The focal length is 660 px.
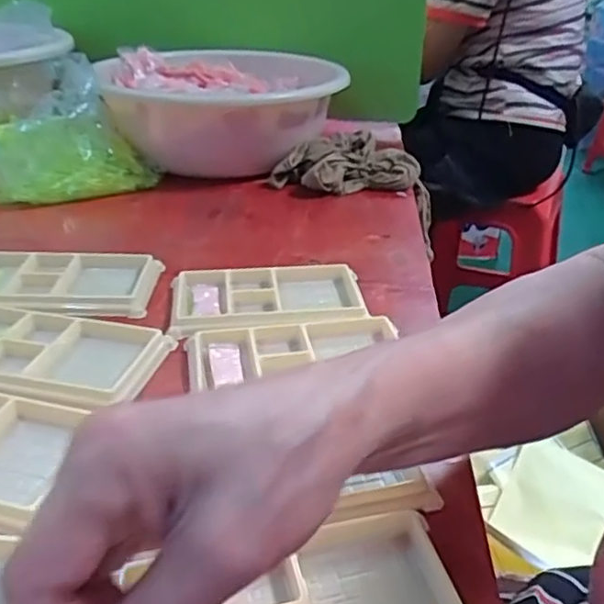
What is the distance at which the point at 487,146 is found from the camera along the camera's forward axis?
1254 mm

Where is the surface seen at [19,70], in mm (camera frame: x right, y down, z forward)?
(-288, -236, 678)

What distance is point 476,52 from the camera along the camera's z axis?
1252 mm

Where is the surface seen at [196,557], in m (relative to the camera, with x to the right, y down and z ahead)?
(-0.028, 0.067, 0.174)

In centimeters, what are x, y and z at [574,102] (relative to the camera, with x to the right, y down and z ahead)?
(53.1, -39.0, 127.8)

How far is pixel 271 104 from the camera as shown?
0.630 m

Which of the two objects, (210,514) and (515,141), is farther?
(515,141)

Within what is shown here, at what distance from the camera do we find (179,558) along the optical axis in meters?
0.175

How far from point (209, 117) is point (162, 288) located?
8.87 inches

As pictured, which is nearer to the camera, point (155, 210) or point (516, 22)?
point (155, 210)

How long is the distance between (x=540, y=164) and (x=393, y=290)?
950mm

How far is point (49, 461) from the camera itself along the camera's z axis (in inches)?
13.02

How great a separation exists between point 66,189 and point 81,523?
513mm

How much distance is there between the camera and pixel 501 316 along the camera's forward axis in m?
0.290

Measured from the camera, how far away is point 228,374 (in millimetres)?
407

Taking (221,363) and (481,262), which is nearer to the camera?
(221,363)

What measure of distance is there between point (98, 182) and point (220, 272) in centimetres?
22.0

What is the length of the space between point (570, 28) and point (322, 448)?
4.149 ft

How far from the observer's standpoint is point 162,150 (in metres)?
0.663

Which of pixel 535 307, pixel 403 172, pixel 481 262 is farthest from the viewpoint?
pixel 481 262

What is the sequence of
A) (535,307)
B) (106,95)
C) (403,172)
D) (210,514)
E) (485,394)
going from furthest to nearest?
(403,172)
(106,95)
(535,307)
(485,394)
(210,514)

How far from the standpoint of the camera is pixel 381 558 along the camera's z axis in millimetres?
282

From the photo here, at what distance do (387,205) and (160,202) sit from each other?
0.224 meters
